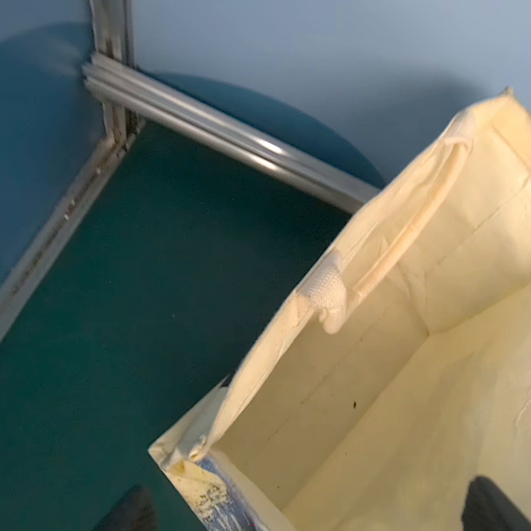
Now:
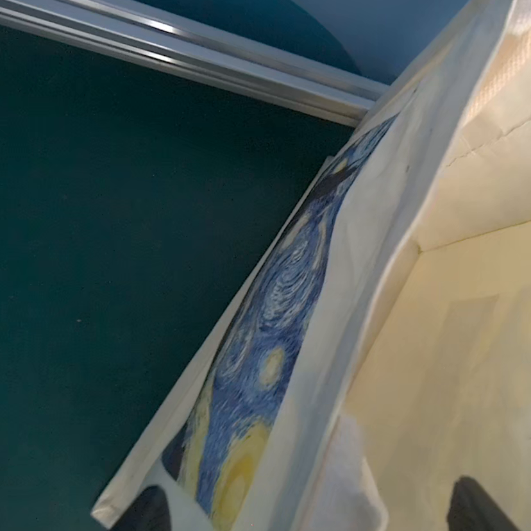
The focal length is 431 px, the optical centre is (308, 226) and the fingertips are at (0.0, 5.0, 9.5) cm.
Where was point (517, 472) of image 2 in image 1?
[465, 449]
